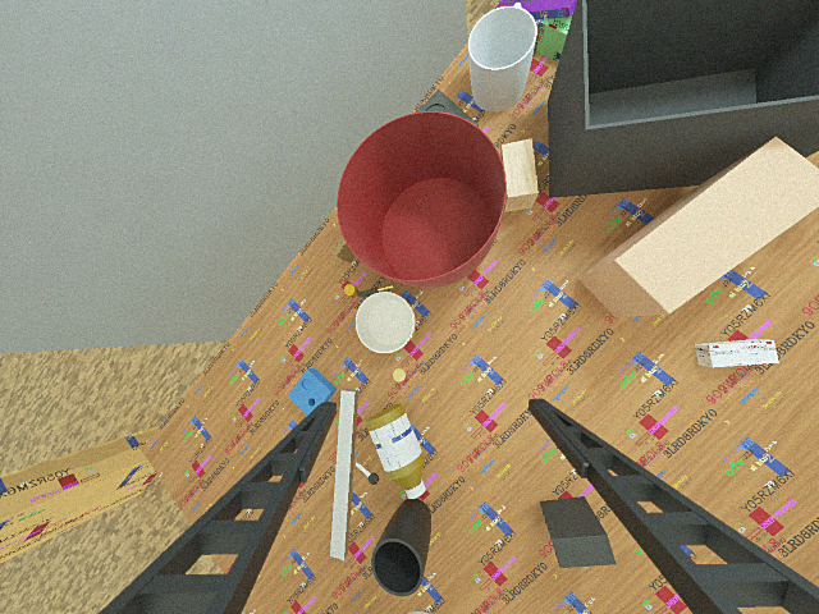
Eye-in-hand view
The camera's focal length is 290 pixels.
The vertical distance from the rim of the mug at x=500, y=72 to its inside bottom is 3.4 inches.
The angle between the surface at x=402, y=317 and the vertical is 89°.
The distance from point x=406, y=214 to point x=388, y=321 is 7.6 inches.
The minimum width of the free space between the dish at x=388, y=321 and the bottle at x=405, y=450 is 3.4 inches.
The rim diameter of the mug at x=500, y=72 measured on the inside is 3.5 inches.
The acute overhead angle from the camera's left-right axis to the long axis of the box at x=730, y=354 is 7°.
